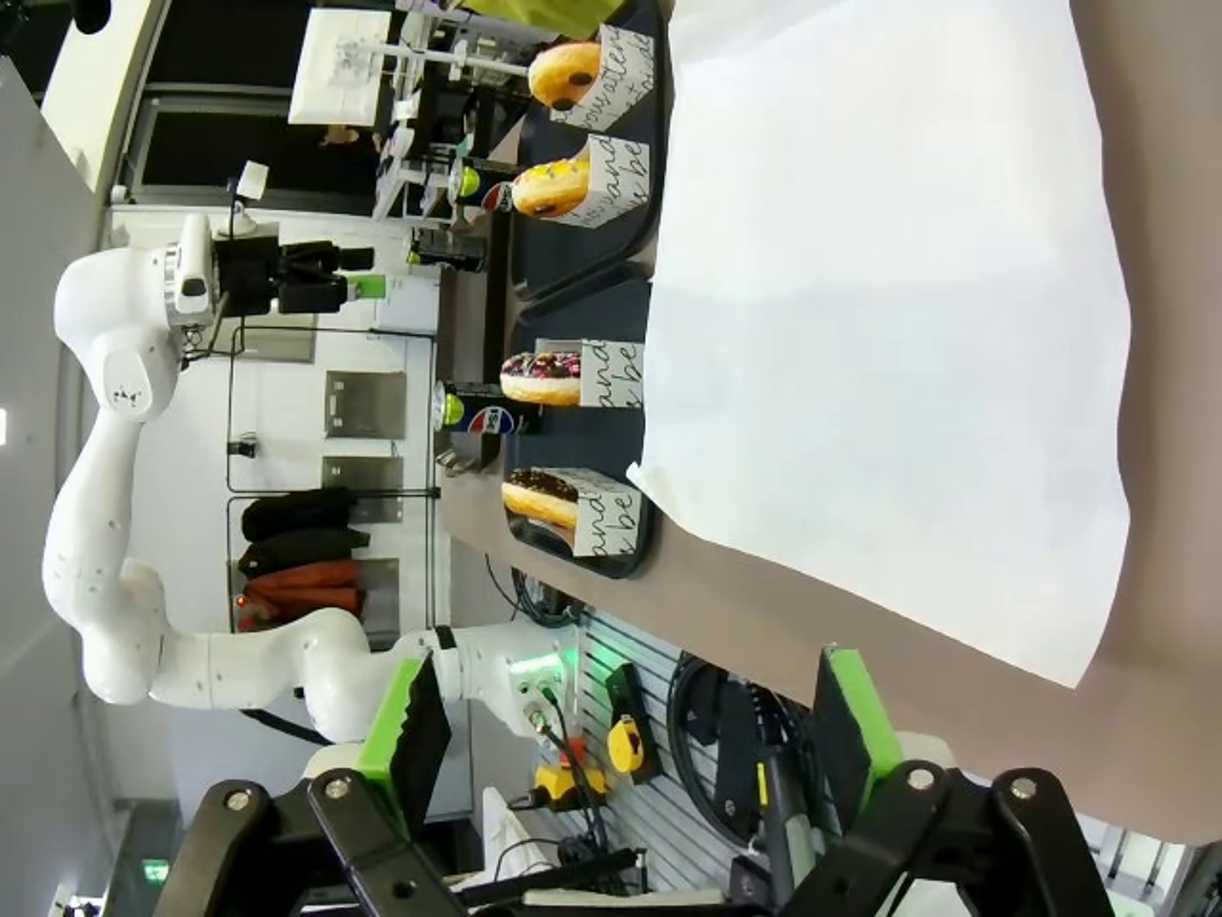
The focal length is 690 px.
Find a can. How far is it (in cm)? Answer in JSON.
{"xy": [464, 405], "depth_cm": 70.7}
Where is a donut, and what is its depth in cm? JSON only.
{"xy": [531, 377], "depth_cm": 56.2}
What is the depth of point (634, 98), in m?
0.55
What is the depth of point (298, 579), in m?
3.33
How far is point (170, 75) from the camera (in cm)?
282.7
